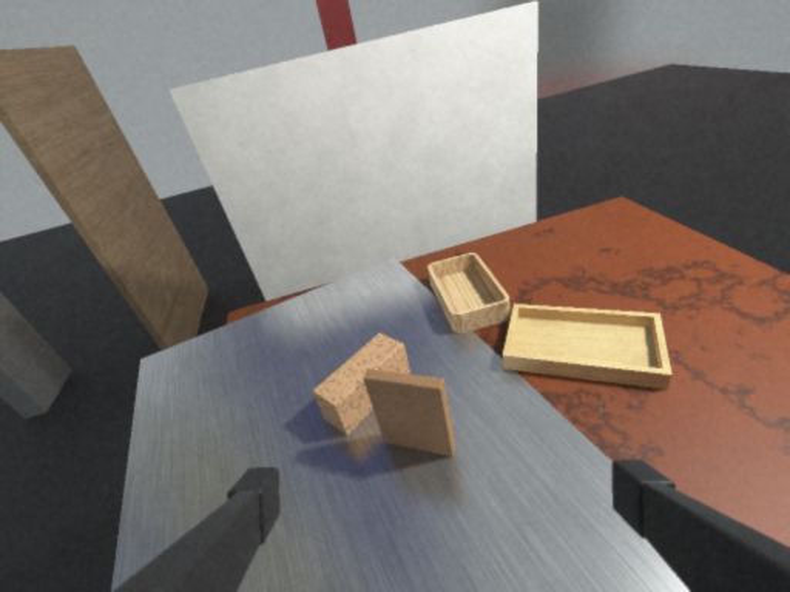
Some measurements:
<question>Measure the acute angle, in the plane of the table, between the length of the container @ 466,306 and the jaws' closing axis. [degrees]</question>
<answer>79 degrees</answer>
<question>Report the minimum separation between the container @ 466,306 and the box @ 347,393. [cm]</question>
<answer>7.4 centimeters</answer>
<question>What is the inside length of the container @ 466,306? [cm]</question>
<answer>10.9 centimeters</answer>
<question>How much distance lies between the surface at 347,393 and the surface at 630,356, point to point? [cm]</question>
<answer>25.9 centimeters</answer>
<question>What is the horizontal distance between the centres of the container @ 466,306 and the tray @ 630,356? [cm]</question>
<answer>14.5 centimeters</answer>
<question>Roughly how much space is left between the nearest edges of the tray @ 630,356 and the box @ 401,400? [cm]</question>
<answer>9.7 centimeters</answer>
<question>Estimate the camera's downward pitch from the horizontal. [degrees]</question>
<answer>35 degrees</answer>
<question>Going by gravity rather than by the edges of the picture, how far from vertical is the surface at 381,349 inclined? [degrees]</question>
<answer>89 degrees</answer>
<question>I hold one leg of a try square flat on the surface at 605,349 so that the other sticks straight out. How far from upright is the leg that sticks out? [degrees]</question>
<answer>0 degrees</answer>
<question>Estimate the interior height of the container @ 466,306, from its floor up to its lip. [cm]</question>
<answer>2.3 centimeters</answer>
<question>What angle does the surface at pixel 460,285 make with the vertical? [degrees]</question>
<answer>90 degrees</answer>
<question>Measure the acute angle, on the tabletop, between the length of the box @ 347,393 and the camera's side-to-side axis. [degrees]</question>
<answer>48 degrees</answer>
